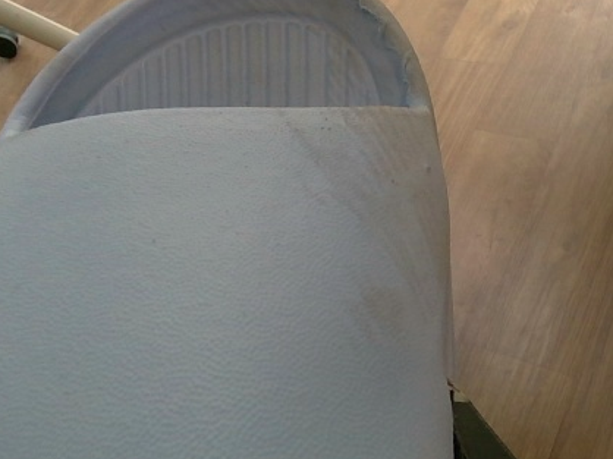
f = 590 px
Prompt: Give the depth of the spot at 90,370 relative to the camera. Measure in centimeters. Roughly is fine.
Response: It's 7 centimeters away.

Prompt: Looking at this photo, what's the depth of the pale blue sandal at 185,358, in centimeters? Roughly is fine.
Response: About 6 centimeters.

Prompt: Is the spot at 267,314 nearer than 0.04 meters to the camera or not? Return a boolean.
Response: false

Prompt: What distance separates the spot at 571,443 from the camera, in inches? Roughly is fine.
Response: 19 inches or so.

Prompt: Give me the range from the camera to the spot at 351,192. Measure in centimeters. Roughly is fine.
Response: The depth is 7 centimeters.

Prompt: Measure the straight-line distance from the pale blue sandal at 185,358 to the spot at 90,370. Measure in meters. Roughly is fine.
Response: That's roughly 0.01 meters.

